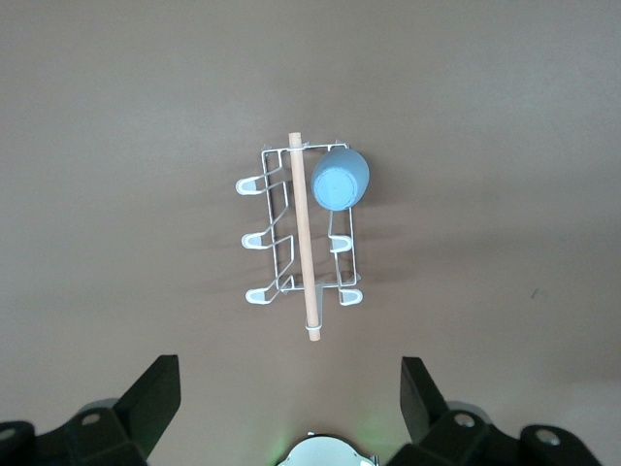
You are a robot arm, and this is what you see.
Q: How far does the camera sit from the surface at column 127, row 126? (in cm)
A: Depth: 59.4 cm.
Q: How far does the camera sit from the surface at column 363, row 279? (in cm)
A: Depth: 63.2 cm.
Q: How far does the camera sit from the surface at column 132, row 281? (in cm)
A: Depth: 65.0 cm.
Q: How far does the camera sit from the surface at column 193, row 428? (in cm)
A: Depth: 71.0 cm.
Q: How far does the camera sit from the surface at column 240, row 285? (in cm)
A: Depth: 64.4 cm.
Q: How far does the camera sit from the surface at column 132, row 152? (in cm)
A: Depth: 60.2 cm.
